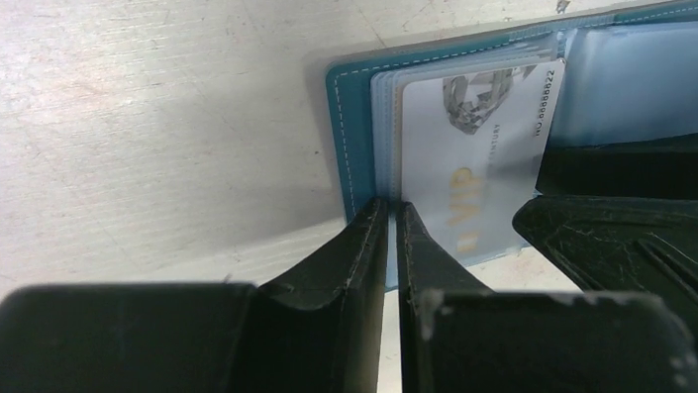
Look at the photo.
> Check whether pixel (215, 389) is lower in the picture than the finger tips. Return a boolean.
true
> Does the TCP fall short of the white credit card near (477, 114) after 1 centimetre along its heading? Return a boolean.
true
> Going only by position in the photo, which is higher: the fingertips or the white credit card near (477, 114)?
the white credit card near (477, 114)
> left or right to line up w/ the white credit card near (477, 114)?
right
